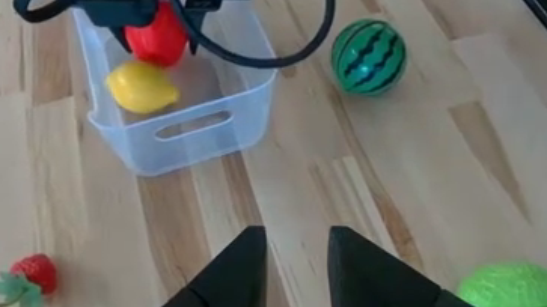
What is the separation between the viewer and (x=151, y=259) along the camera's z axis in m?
0.362

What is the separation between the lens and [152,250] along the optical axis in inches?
14.41

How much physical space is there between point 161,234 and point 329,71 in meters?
0.210

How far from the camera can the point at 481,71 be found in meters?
0.448

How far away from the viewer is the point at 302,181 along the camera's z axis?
0.394 metres

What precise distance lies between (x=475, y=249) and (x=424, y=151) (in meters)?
0.089

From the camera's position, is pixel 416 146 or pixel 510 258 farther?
pixel 416 146

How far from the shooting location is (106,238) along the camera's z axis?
0.372 meters

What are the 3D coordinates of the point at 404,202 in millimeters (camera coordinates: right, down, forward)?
(102, 38, 382)

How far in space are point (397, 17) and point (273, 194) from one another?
229mm

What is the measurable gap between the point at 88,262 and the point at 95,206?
0.046 meters

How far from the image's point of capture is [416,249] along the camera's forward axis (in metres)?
0.362

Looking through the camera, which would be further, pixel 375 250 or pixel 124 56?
pixel 124 56

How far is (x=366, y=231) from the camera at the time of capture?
370mm

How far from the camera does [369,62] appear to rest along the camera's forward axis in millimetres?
401

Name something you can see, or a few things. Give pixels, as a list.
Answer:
- clear tub (205, 133)

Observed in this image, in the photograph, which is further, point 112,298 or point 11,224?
point 11,224

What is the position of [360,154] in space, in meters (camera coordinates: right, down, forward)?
(0.072, 0.001, 0.406)
